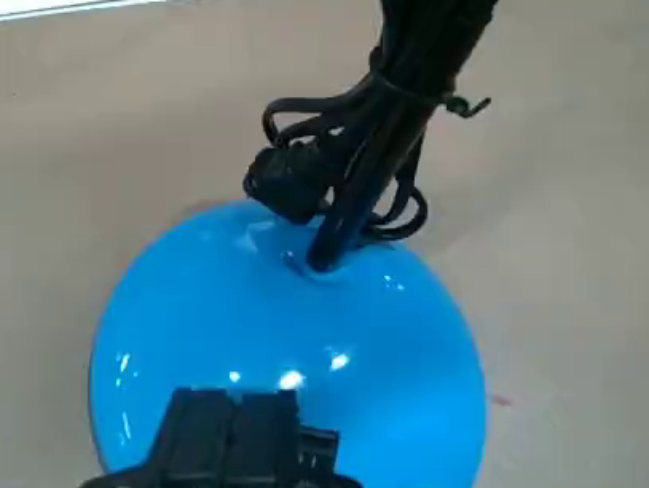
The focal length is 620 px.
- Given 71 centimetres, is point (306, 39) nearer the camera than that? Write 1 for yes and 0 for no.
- 1
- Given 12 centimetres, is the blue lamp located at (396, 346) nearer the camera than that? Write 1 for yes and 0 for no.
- 0
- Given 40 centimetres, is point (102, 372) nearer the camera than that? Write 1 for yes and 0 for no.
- 1
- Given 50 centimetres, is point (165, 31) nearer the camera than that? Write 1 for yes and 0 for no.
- 1
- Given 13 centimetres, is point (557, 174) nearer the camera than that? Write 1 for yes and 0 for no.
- 0
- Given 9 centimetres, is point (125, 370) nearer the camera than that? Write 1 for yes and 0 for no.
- 0
